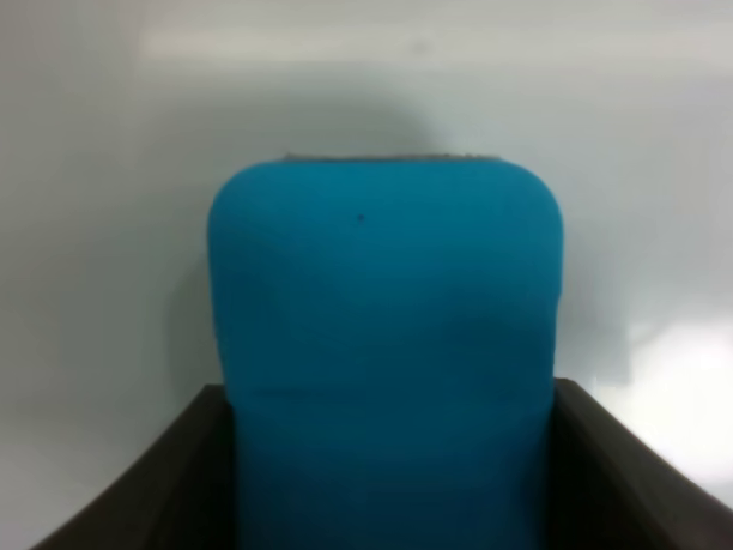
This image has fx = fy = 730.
The point at (466, 278) has a depth from the camera of 4 inches.
The point at (373, 475) has a depth from the camera of 5 inches.
The point at (179, 306) has a depth from the camera of 6 inches.
The point at (207, 47) has a depth from the camera of 6 inches.
The point at (385, 31) has a depth from the camera of 6 inches.
The point at (676, 362) has a depth from the camera of 6 inches.
From the lens, the point at (86, 362) is about 6 inches away.
Going straight from the point at (179, 306) to the point at (207, 47) covers 2 inches.
